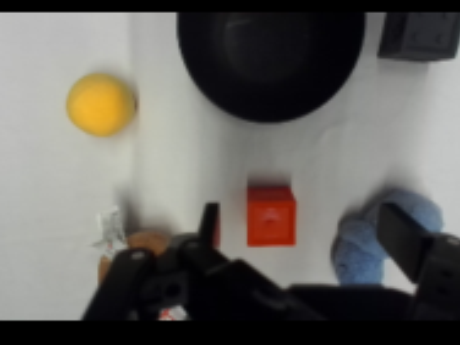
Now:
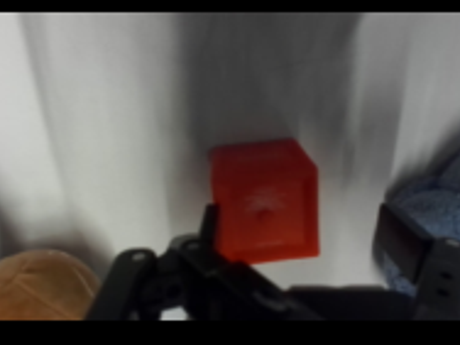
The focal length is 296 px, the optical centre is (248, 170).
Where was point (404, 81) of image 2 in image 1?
[348, 162]
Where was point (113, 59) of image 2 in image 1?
[205, 138]
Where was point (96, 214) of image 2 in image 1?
[179, 213]
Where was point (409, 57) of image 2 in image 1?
[350, 151]
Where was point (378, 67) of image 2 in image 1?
[334, 154]
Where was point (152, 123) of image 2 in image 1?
[218, 169]
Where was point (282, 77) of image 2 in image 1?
[286, 154]
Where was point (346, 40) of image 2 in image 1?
[318, 140]
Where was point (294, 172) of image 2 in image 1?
[286, 201]
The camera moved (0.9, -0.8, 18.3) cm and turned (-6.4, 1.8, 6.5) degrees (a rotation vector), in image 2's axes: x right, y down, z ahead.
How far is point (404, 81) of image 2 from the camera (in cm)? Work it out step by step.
In image 1: (348, 162)
Lens distortion: small
Without the rotation = (348, 162) rotated by (6.4, -1.8, -6.5) degrees = (335, 118)
Shift in x = 335 − 404 = -69 px
Pixels from centre = 335 − 248 = 87 px
Depth = (focal length × move right − pixels from centre × move ahead) ÷ shift = (296 × 0.9 − 87 × 18.3) ÷ (-69) = (266.4 − 1592.1) ÷ (-69) = -1325.7 ÷ (-69) = 19.2 cm
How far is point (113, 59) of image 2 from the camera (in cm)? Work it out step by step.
In image 1: (205, 138)
Lens distortion: small
Without the rotation = (205, 138) rotated by (6.4, -1.8, -6.5) degrees = (189, 110)
Shift in x = 189 − 113 = 76 px
Pixels from centre = 189 − 248 = -59 px
Depth = (focal length × move right − pixels from centre × move ahead) ÷ shift = (296 × 0.9 − (-59) × 18.3) ÷ 76 = (266.4 − (-1079.7)) ÷ 76 = 1346.1 ÷ 76 = 17.7 cm
